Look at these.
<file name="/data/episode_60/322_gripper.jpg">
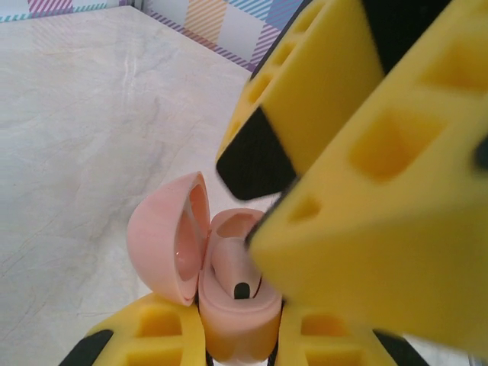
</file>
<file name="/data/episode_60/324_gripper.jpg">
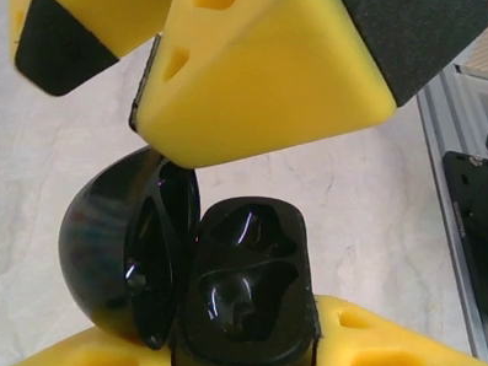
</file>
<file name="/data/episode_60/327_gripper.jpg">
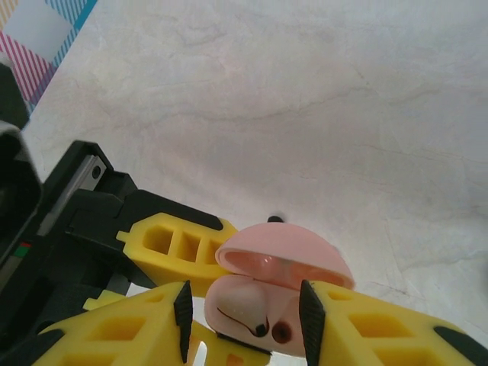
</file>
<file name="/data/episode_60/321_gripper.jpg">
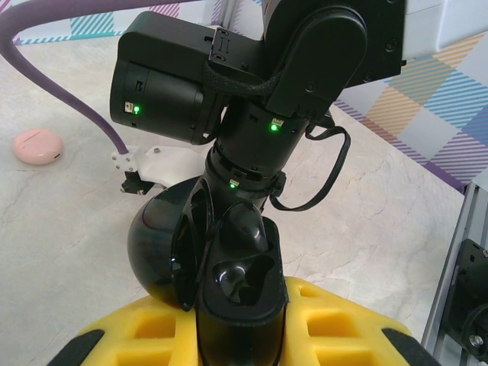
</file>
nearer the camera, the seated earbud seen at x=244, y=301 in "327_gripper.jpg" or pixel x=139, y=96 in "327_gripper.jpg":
seated earbud seen at x=244, y=301 in "327_gripper.jpg"
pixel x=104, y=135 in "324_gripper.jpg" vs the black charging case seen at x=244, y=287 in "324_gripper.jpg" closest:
black charging case seen at x=244, y=287 in "324_gripper.jpg"
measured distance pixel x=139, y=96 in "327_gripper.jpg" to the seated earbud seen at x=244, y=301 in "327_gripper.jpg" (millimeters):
390
